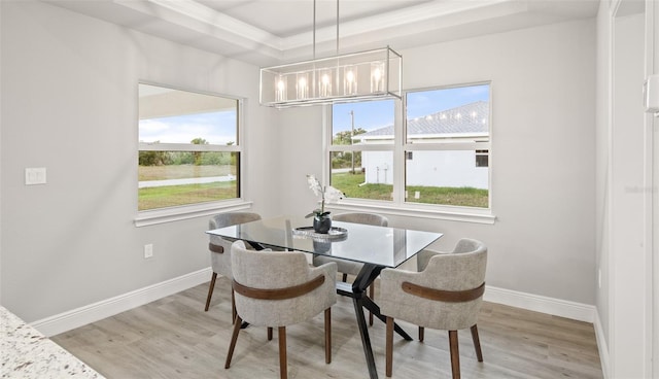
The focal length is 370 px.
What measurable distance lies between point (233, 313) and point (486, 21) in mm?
3264

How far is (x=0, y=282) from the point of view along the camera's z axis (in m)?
2.61

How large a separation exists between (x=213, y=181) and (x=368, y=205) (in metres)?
1.81

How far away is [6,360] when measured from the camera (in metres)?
0.66

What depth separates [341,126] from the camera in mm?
4598

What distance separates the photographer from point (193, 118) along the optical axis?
3988 mm

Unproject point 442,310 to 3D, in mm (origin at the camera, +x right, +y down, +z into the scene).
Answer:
(649, 697, 2137)

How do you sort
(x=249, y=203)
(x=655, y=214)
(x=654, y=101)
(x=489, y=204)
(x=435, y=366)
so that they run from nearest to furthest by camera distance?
(x=654, y=101) < (x=655, y=214) < (x=435, y=366) < (x=489, y=204) < (x=249, y=203)

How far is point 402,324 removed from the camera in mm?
3039

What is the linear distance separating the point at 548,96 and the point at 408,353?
2.46m

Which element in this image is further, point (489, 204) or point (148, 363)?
point (489, 204)

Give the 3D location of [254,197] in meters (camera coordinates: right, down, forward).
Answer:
(-0.94, 0.10, 4.69)

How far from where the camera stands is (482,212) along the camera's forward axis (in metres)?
3.64

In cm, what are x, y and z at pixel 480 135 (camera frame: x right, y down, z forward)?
(149, -53, 366)

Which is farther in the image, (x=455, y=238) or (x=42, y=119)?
(x=455, y=238)

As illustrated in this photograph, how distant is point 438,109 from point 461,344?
2297 millimetres

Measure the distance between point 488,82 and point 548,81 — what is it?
504mm

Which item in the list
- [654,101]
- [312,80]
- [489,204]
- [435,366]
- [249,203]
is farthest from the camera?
[249,203]

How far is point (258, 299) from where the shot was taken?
2.16 metres

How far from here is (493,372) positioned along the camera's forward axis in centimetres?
238

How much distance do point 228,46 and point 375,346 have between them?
3.22 metres

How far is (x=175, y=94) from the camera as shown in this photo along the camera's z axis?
382 cm
